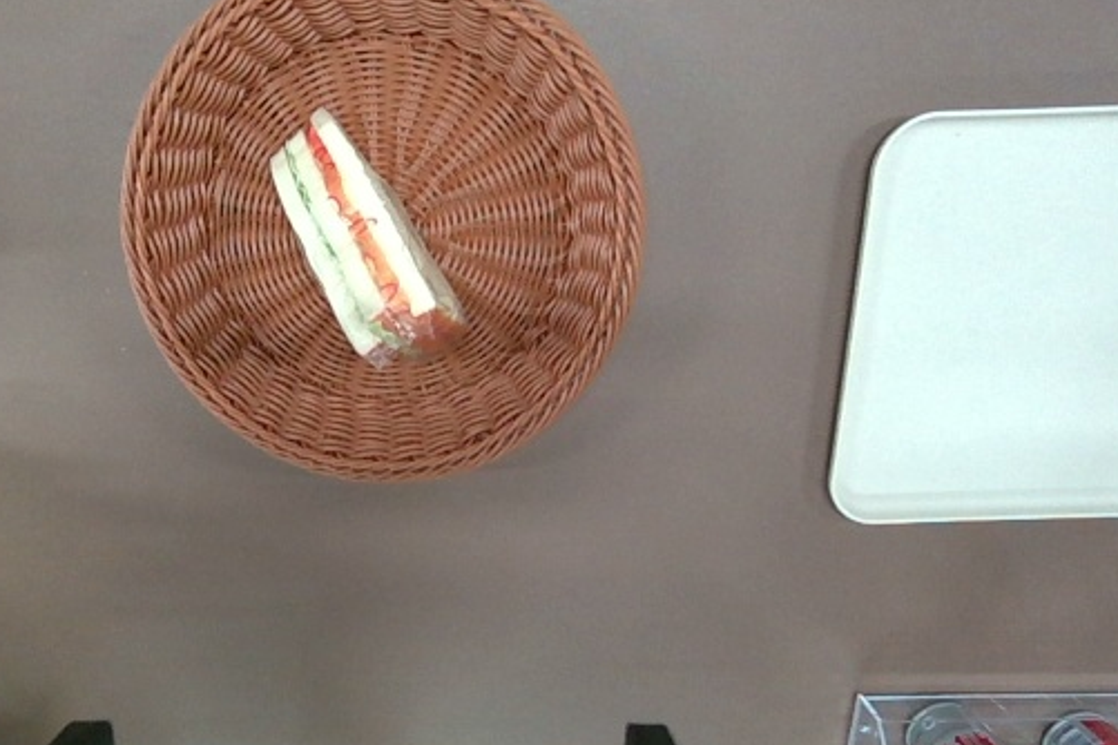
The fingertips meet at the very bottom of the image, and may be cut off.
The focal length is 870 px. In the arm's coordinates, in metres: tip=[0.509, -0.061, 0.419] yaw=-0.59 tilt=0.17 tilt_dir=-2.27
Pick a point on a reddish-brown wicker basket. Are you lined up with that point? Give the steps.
Reddish-brown wicker basket: pixel (476, 103)
Spot straight below the gripper: (429, 329)
Gap right in the image ≈ 0.029 m
Gap up in the image ≈ 0.133 m
Image right, in the arm's axes = (cos(yaw), sin(yaw)) = (cos(-0.59), sin(-0.59)) = (0.831, -0.556)
Image up, in the arm's axes = (-sin(yaw), cos(yaw)) = (0.556, 0.831)
Move = gap right * image right + gap up * image up = 0.029 * (0.831, -0.556) + 0.133 * (0.556, 0.831) = (0.098, 0.094) m
Goal = tip + move = (0.509, -0.061) + (0.098, 0.094) = (0.607, 0.033) m
Distance to move = sqrt(0.098^2 + 0.094^2) = 0.136 m
Lined up (within 0.02 m)? 0.136 >= 0.02, so no
